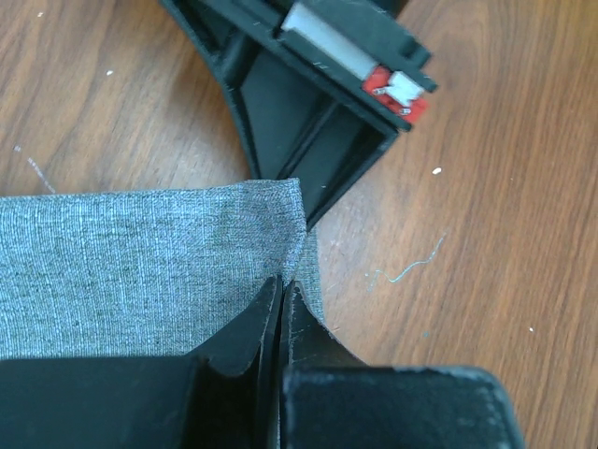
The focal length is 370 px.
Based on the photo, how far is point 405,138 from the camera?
0.203 meters

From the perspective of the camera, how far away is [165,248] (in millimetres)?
160

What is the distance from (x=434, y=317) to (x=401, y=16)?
0.172 metres

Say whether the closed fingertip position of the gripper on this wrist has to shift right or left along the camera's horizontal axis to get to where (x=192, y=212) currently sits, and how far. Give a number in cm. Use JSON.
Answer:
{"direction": "left", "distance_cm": 4.1}

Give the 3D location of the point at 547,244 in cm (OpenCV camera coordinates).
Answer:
(14.9, 1.1, 22.2)

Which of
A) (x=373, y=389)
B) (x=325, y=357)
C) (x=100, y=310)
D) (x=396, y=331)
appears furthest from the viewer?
(x=396, y=331)

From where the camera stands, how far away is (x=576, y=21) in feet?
0.778

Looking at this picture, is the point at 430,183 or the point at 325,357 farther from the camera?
the point at 430,183

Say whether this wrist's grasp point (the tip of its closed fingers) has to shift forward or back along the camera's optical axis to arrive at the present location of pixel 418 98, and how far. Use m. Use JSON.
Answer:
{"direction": "back", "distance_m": 0.040}

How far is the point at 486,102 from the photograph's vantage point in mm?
217

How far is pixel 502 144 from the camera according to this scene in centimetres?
21.8

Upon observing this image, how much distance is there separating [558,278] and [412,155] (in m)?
0.122

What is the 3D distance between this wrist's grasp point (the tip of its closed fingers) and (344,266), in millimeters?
51

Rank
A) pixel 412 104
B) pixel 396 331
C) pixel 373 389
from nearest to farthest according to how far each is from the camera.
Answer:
pixel 373 389 → pixel 412 104 → pixel 396 331

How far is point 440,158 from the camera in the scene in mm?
208

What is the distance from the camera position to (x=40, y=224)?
0.495 feet

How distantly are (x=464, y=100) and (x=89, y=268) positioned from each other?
8.54 inches

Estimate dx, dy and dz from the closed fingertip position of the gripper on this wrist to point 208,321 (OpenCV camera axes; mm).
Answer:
(-36, 18, 18)

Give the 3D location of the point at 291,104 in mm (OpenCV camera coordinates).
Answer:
(-5, -46, 137)

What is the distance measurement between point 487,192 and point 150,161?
186 millimetres

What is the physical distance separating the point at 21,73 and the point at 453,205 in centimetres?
22.3

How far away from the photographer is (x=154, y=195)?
0.521 feet

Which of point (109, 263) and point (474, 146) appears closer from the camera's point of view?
point (109, 263)

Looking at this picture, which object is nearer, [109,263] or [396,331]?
[109,263]

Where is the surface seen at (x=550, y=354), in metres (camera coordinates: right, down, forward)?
(0.149, 0.077, 0.219)

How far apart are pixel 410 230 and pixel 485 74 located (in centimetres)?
10.9

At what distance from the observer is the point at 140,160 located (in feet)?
0.558
